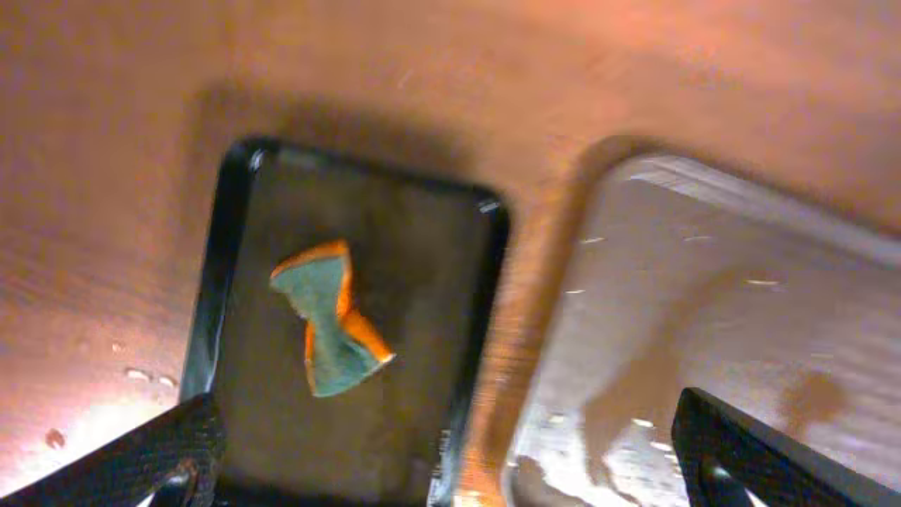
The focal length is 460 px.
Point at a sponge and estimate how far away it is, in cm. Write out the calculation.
Pixel: (331, 338)
Edges: (301, 252), (358, 384)
Apparent size = √((358 − 301)² + (384 − 252)²) = 144 px
Physical size ≈ 9.7 cm
Distance from the camera = focal length × physical size / apparent size = 460 × 9.7 / 144 = 31.0 cm
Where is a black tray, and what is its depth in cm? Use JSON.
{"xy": [408, 254], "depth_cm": 33.2}
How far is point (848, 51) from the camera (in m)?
0.366
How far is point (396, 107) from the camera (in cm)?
32.5
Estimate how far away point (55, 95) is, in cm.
29.9
